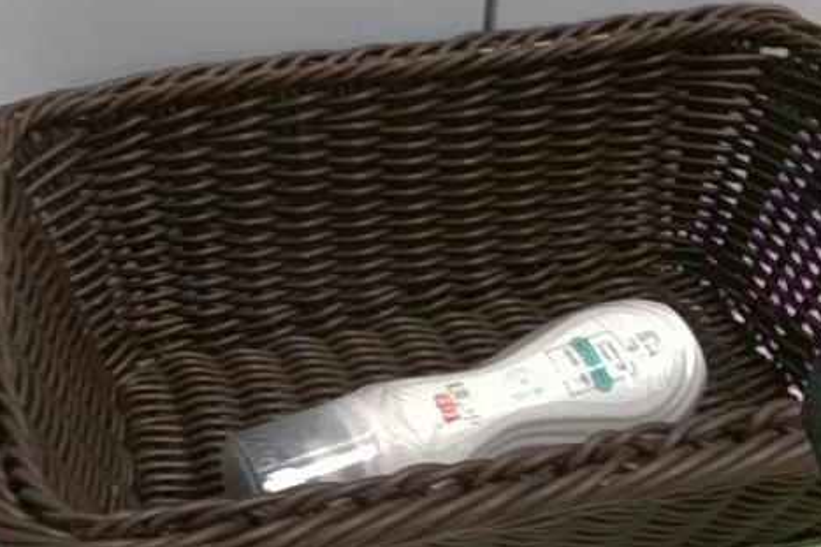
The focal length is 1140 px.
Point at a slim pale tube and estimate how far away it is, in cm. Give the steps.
Pixel: (472, 403)
Edges: (226, 448), (703, 349)
Size in the image = sqrt((703 - 226)^2 + (448 - 349)^2) = 487 px
Physical size: about 15.2 cm
Depth = focal length * physical size / size in the image = 1140 * 15.2 / 487 = 35.6 cm
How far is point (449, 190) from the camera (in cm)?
40.7
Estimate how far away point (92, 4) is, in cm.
36.1
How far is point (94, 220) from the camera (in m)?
0.385
